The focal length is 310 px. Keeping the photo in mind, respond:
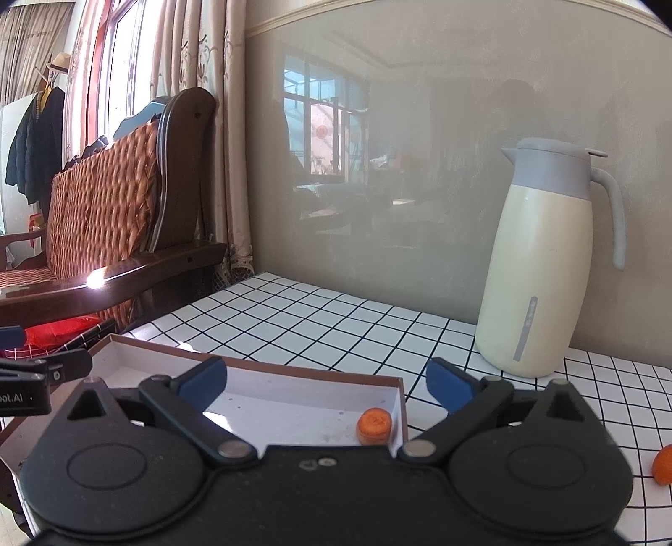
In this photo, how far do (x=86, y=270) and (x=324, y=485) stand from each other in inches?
39.76

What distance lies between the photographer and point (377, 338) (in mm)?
415

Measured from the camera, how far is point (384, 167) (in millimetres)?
479

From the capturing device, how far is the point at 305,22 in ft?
1.48

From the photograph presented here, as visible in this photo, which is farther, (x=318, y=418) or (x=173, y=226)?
(x=173, y=226)

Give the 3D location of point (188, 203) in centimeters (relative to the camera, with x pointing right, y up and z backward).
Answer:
(-28.5, 16.9, -57.7)

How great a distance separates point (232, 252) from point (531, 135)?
610 millimetres

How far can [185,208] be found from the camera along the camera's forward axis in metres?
0.57

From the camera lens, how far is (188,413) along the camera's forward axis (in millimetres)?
68

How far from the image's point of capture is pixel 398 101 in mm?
427

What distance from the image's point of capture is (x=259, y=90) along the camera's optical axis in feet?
1.83

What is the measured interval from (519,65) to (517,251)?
291 mm

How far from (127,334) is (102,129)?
1785 mm

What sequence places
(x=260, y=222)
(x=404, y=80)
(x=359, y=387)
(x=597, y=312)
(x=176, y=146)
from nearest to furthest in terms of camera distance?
(x=359, y=387)
(x=597, y=312)
(x=404, y=80)
(x=176, y=146)
(x=260, y=222)

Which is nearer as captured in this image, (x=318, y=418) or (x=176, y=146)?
(x=318, y=418)

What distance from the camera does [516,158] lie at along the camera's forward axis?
11.43 inches

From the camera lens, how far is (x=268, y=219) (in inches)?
25.43

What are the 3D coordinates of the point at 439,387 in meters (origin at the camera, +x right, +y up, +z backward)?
(0.045, -0.041, -0.117)

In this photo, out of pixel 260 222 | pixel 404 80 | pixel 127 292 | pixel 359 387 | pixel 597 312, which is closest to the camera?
pixel 359 387

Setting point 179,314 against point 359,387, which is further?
point 179,314

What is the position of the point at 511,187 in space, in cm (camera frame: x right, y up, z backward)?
(21.1, 11.5, -30.4)

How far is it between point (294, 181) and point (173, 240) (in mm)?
268

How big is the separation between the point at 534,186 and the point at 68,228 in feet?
4.67
